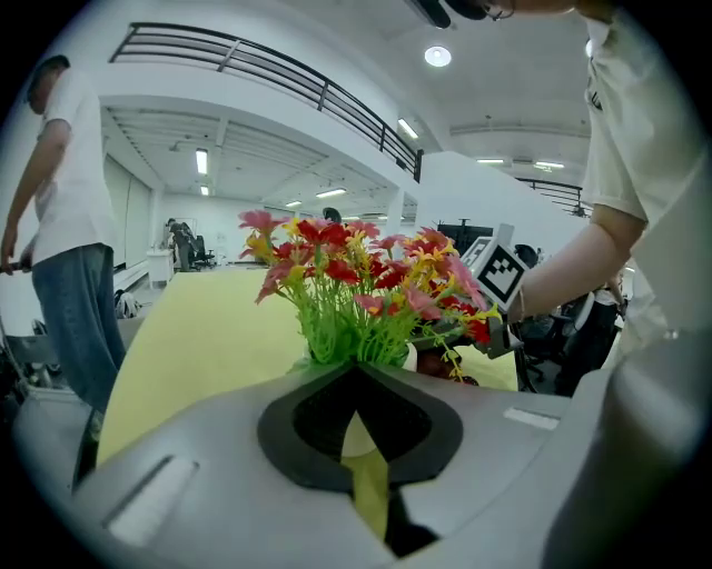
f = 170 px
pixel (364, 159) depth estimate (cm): 242.9
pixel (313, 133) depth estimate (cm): 175.3
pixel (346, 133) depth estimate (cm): 204.1
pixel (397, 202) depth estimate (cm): 344.0
